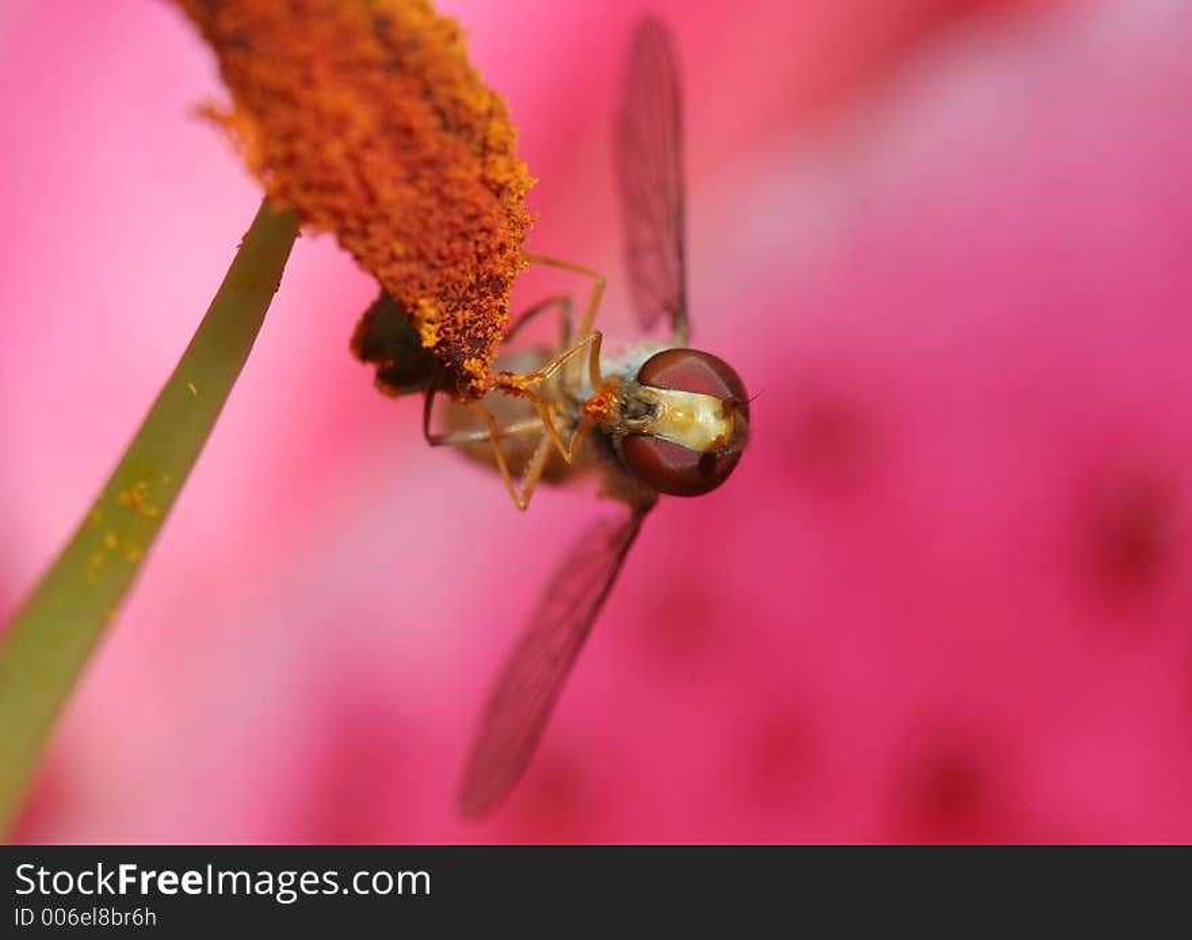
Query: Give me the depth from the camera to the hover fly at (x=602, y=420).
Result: 4.3 cm
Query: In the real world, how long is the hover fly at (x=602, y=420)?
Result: 1.4 cm
